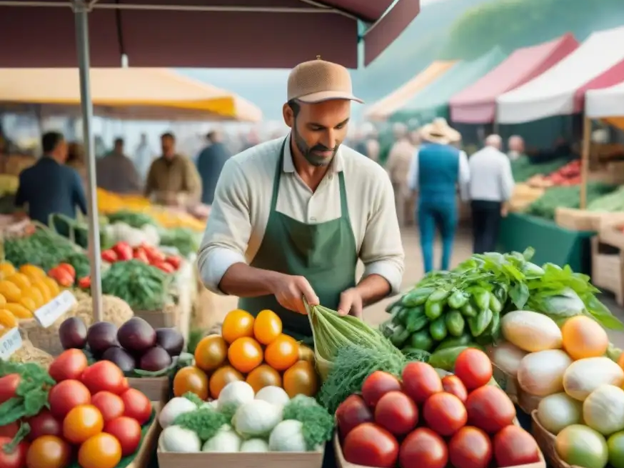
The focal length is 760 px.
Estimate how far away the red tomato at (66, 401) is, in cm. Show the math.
Endpoints: (50, 411), (88, 389)
Real size ≈ 11.4 cm
Apparent size = √((88 - 50)² + (411 - 389)²) = 44 px
Distance from the camera = focal length · real size / apparent size = 760 · 11.4 / 44 = 196.9 cm
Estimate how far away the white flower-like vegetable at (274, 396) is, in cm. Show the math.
Endpoints: (257, 391), (289, 400)
Real size ≈ 9.5 cm
Apparent size = √((289 - 257)² + (400 - 391)²) = 33 px
Distance from the camera = focal length · real size / apparent size = 760 · 9.5 / 33 = 218.8 cm
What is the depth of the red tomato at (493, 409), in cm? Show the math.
Endpoints: (466, 409), (515, 409)
Real size ≈ 12.7 cm
Apparent size = 515 - 466 = 49 px
Distance from the camera = focal length · real size / apparent size = 760 · 12.7 / 49 = 197.0 cm
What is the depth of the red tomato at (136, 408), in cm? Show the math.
Endpoints: (121, 396), (151, 414)
Real size ≈ 10.1 cm
Apparent size = √((151 - 121)² + (414 - 396)²) = 35 px
Distance from the camera = focal length · real size / apparent size = 760 · 10.1 / 35 = 219.3 cm
